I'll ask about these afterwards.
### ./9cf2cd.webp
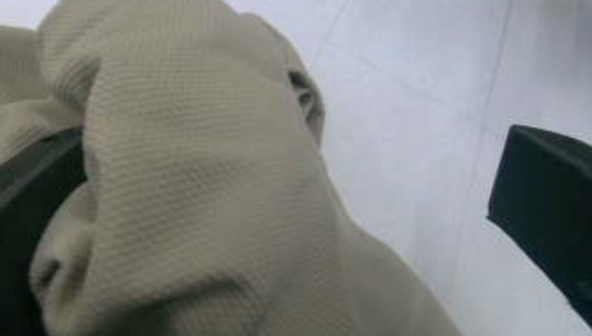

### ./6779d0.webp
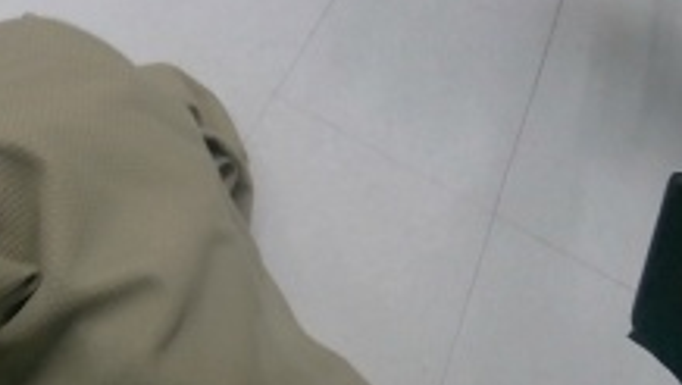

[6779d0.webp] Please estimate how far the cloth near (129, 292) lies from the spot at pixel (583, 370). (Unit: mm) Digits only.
178

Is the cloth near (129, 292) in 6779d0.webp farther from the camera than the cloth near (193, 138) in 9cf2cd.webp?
Yes

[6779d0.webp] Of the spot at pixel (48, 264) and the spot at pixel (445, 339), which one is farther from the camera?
spot at pixel (445, 339)

